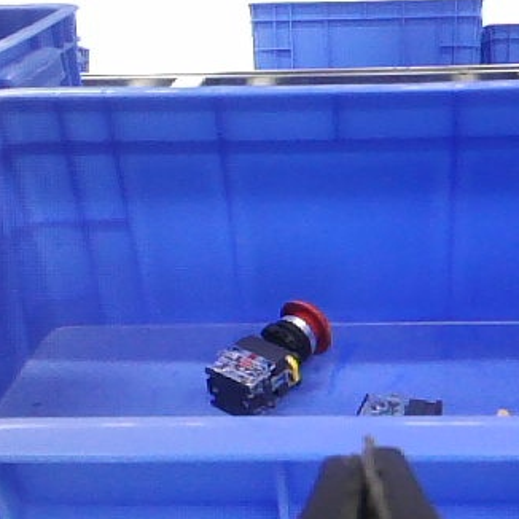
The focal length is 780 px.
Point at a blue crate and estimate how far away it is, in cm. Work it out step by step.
Pixel: (397, 32)
Opposite edges: (254, 37), (480, 31)
Size in pixels = √((480 − 254)² + (37 − 31)²) = 226 px
Actual size ≈ 42.0 cm
Depth = focal length × actual size / size in pixels = 780 × 42.0 / 226 = 145.0 cm
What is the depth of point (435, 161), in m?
0.469
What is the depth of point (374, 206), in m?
0.484
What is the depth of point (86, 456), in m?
0.182
